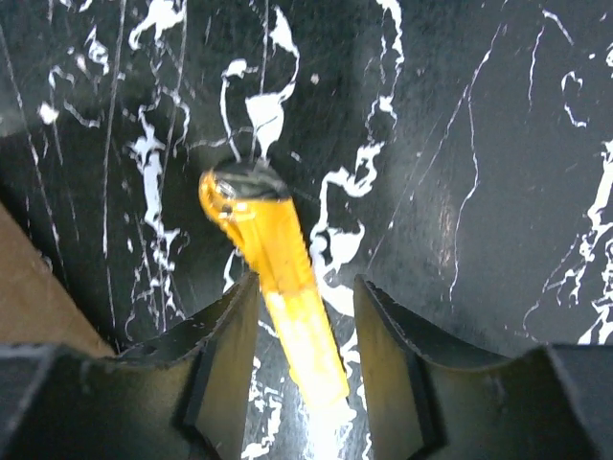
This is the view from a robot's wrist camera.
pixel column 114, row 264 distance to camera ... 0.160m
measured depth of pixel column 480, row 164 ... 0.154m
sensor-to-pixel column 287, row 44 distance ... 0.134m
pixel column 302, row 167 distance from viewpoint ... 0.150m
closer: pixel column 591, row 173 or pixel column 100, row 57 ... pixel column 100, row 57
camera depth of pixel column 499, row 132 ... 0.149m
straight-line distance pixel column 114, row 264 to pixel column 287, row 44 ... 0.114m
